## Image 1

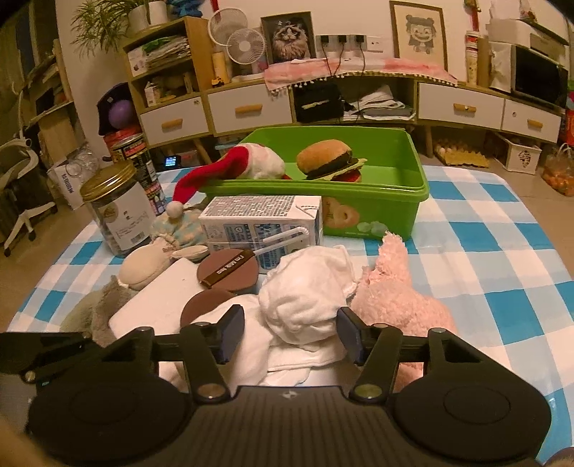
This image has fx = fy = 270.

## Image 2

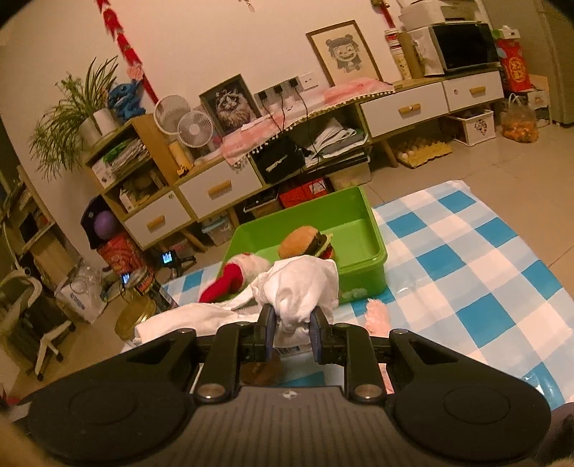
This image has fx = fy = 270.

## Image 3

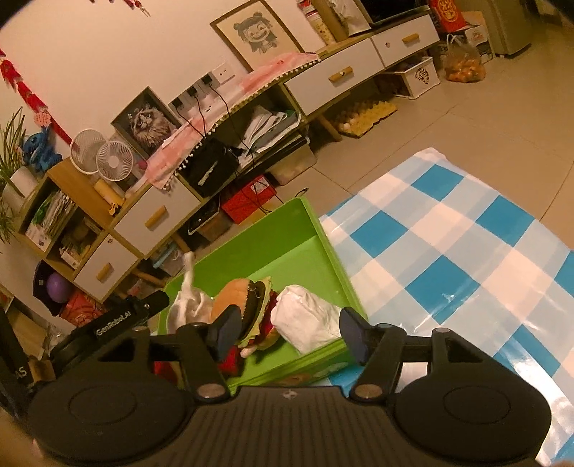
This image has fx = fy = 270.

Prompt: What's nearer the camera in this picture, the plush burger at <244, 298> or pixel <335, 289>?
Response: the plush burger at <244, 298>

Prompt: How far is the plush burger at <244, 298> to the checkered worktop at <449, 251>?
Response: 21.0 cm

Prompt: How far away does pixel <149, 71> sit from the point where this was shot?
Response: 88.5 cm

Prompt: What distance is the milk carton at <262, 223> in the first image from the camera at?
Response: 21.5 cm

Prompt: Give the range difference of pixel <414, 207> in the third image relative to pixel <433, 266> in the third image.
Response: 6.0 cm

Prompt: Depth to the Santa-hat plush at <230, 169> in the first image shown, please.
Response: 27.0 cm

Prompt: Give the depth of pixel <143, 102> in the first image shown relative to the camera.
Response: 105.5 cm

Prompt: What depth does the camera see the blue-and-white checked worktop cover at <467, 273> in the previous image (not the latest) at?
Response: 28.4 cm

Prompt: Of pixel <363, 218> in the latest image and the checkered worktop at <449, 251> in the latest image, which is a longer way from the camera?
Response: pixel <363, 218> in the latest image

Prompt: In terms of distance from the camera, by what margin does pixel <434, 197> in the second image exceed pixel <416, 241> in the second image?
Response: 6.3 cm

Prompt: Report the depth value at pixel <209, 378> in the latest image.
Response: 6.2 cm

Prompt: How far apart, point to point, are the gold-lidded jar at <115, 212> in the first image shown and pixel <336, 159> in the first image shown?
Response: 26.7 cm

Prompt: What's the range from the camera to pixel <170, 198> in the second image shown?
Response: 118.9 cm

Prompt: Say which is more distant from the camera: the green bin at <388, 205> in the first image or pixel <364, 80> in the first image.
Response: pixel <364, 80> in the first image

